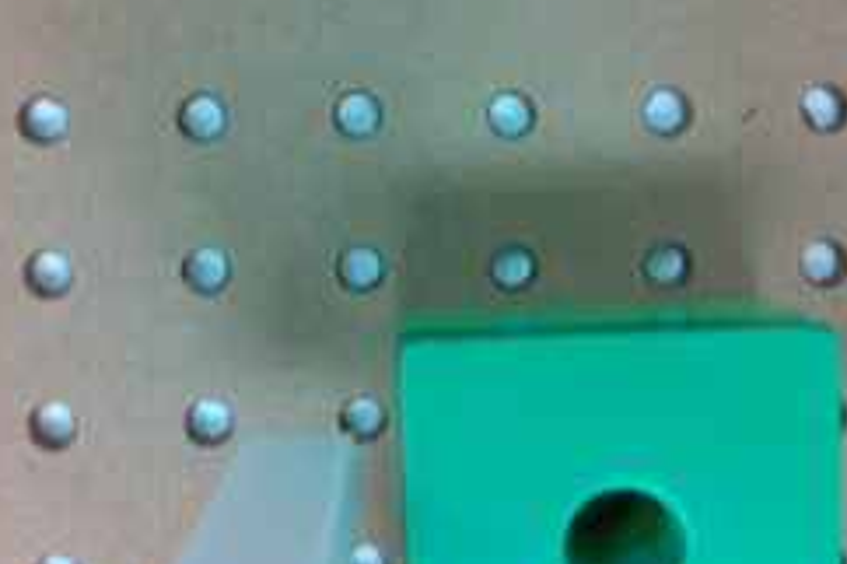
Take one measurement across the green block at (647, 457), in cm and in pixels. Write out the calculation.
True size ≈ 5.8 cm
Edges: (404, 457), (838, 457)
Size in the image = 838 − 404 = 434 px
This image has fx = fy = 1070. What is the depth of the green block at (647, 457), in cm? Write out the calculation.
Distance = focal length × true size / size in the image = 1070 × 5.8 / 434 = 14.3 cm
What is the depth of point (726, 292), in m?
0.176
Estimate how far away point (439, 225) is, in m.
0.175
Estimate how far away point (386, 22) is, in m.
0.173
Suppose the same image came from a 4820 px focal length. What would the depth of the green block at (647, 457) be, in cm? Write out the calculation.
Distance = focal length × true size / size in the image = 4820 × 5.8 / 434 = 64.4 cm
